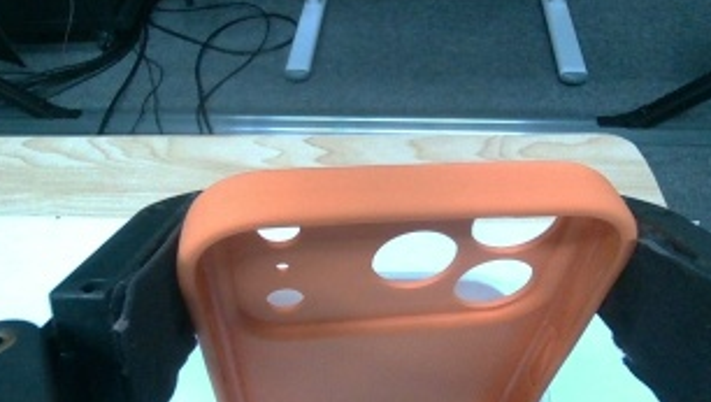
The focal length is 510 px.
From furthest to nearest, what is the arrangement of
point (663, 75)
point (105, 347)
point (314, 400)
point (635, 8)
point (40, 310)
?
point (635, 8), point (663, 75), point (40, 310), point (314, 400), point (105, 347)

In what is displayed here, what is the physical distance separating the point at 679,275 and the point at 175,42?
5.535 ft

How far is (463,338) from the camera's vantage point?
9.7 centimetres

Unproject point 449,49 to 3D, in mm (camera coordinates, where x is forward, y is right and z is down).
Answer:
(1470, 273, -440)

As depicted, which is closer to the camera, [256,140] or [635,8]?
[256,140]

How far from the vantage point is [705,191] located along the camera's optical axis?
112.8cm

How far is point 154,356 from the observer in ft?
0.236

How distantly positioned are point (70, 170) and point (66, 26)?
4.396 ft

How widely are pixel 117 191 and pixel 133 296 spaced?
1.114 ft

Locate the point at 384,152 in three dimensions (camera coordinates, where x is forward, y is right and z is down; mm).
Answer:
(384, 22, -37)

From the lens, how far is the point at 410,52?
1473 millimetres

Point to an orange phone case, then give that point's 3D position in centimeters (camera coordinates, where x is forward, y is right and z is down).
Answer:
(403,326), at (9.4, 0.9, 2.3)

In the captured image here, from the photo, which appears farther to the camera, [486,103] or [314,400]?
[486,103]

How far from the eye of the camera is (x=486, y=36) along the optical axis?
1504 millimetres

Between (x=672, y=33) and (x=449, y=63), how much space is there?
67.5 centimetres

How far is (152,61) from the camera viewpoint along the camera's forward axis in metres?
1.505

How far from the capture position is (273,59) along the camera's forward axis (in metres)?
1.483

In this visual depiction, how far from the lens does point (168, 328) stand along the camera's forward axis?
2.99 inches
